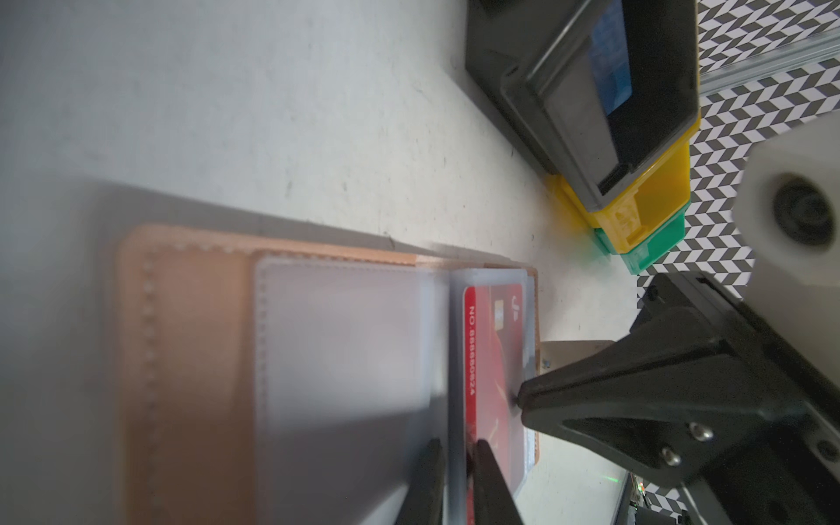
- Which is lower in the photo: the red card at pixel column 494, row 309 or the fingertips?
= The fingertips.
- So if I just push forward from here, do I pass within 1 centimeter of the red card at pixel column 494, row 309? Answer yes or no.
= No.
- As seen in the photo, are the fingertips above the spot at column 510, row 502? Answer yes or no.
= Yes.
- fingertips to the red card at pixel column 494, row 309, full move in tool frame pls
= Right 2.2 centimeters, then up 2.2 centimeters, then forward 4.3 centimeters.
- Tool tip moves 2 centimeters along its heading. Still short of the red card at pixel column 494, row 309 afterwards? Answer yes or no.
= Yes.
